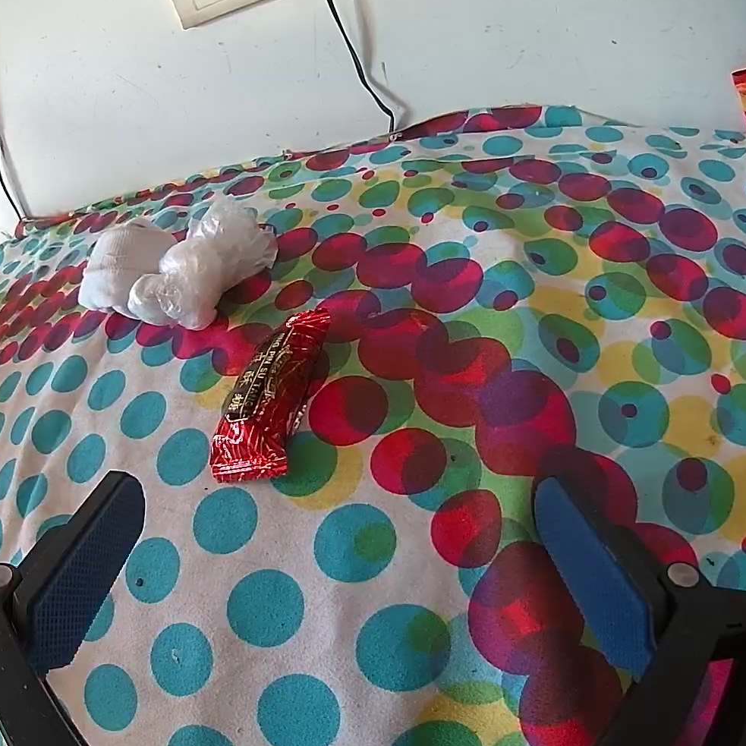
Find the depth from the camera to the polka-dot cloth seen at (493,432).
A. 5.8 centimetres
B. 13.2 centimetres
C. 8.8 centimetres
B
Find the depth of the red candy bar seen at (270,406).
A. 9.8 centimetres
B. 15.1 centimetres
B
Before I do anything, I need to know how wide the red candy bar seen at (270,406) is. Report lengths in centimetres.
2.5 centimetres
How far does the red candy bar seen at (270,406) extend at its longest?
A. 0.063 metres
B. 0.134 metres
A
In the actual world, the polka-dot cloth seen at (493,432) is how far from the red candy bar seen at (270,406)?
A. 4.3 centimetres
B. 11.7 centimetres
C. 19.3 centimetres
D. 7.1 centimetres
D
